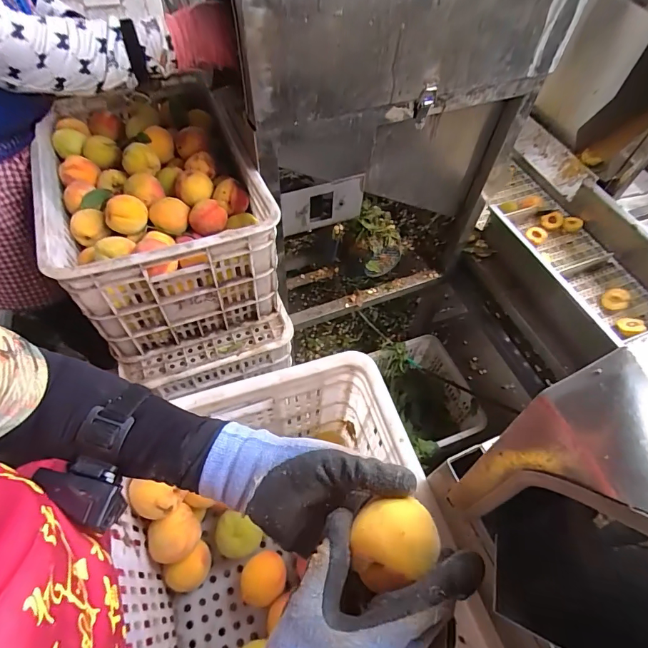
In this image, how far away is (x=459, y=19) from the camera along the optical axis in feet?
2.123

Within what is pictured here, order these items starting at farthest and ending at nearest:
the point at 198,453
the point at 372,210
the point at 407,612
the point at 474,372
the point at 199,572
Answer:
the point at 474,372 → the point at 372,210 → the point at 199,572 → the point at 198,453 → the point at 407,612

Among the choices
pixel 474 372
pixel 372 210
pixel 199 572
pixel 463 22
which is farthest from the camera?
pixel 474 372

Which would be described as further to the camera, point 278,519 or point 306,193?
point 306,193

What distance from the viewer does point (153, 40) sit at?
0.559 meters

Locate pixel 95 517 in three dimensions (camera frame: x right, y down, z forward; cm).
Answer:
(-17.3, 14.7, 30.5)

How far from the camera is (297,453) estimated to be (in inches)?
12.42

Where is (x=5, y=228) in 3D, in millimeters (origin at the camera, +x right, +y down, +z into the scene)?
(-558, -168, 707)

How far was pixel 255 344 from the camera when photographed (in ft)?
2.786

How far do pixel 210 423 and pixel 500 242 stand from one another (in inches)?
45.59

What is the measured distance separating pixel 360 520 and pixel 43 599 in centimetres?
18.7

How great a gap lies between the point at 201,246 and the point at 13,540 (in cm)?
48.3

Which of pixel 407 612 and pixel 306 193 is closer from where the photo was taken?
pixel 407 612

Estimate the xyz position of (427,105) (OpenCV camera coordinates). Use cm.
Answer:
(19.0, -40.2, 74.1)

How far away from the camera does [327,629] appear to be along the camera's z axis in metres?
0.248

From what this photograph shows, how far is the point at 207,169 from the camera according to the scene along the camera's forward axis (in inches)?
30.22

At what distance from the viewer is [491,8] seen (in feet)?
2.121

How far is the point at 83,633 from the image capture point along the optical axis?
0.815ft

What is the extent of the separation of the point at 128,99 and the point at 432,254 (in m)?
0.956

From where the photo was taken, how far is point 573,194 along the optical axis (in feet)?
4.503

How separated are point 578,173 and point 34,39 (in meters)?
1.516

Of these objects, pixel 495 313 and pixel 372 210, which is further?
pixel 495 313

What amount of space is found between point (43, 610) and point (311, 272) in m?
1.141
